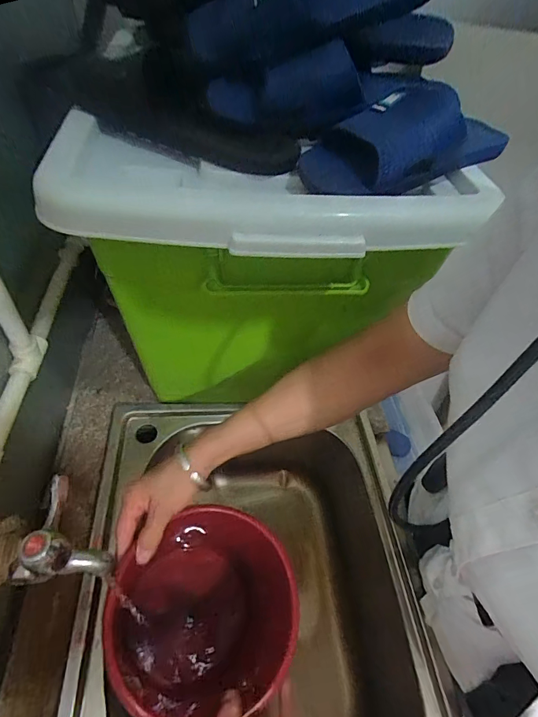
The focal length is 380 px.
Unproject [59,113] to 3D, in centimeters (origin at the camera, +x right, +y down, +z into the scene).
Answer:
(-27.2, -31.9, 48.9)

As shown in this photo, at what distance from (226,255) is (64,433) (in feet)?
1.305

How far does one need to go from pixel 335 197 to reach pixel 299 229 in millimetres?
44

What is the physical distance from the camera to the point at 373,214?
326 mm

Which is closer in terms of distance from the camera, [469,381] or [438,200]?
[469,381]

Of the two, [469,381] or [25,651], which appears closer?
[469,381]

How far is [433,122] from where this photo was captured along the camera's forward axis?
0.337m

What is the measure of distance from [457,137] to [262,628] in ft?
2.037

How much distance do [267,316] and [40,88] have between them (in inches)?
15.29

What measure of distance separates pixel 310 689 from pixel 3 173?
0.840 m

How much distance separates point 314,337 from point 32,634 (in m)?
0.446

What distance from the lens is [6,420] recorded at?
0.400 metres

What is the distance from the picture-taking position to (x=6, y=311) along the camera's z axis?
0.391 metres

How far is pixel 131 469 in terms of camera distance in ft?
1.695

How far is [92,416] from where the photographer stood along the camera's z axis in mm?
571

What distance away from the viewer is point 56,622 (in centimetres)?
40.0

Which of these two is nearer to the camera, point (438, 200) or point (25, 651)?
point (438, 200)

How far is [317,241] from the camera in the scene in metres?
0.318

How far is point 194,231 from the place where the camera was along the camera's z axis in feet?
0.990

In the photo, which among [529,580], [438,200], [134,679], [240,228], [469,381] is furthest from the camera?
[134,679]

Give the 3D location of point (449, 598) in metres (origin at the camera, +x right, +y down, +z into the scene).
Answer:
(0.175, 0.233, 0.365)

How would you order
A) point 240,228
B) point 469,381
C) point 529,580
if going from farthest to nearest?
point 240,228 → point 469,381 → point 529,580

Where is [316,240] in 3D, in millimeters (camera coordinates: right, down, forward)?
(40, -99, 317)
